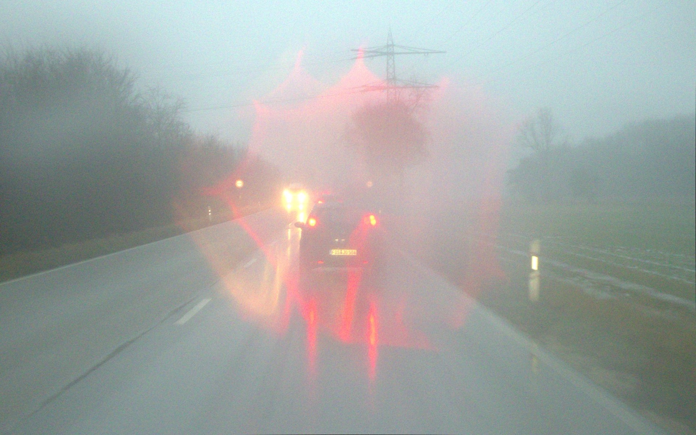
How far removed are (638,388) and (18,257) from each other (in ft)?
71.4

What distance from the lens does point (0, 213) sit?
33922mm

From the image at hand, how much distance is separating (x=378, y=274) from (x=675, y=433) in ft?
47.3

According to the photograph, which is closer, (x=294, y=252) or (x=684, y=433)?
(x=684, y=433)

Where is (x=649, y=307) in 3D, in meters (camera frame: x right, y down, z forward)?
(3.75, 1.16, 15.34)

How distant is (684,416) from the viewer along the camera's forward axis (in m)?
8.83

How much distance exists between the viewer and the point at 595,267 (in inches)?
683

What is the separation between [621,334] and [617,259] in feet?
12.6

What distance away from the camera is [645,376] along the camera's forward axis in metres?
10.8

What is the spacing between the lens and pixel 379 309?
74.3 feet

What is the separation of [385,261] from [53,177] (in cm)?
2365

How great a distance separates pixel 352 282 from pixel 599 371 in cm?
1166

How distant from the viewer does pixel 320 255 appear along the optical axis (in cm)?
2254

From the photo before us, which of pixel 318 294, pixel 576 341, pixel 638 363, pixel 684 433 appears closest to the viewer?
pixel 684 433

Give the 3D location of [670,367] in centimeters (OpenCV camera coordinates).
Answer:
(289, 136, 1102)

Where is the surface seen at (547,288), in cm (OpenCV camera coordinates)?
(281, 104, 1731)

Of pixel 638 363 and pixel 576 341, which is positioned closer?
pixel 638 363

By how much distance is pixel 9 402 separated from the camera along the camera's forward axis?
9321 millimetres

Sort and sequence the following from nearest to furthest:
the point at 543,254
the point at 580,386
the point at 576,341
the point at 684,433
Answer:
the point at 684,433, the point at 580,386, the point at 576,341, the point at 543,254

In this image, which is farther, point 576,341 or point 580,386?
point 576,341

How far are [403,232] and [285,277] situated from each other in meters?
2.30

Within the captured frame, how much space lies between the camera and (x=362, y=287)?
22.6 metres

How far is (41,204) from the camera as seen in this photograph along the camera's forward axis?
140 ft
